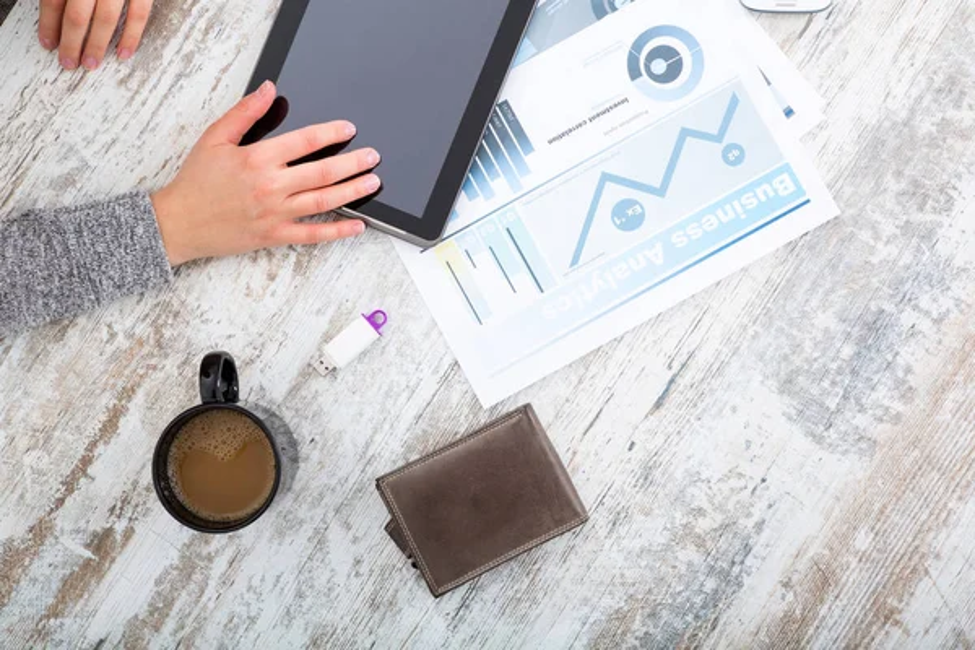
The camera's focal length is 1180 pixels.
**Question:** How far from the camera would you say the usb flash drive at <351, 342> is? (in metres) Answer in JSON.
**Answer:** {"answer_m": 0.77}

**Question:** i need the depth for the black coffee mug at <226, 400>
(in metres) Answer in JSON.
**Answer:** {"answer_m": 0.74}

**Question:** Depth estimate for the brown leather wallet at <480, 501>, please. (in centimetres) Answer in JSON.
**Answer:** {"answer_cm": 74}

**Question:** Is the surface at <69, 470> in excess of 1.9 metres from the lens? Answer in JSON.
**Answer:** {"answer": false}

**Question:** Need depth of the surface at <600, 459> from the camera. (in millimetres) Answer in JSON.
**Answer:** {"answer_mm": 770}

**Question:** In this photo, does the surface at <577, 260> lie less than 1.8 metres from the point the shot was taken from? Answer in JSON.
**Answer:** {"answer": true}

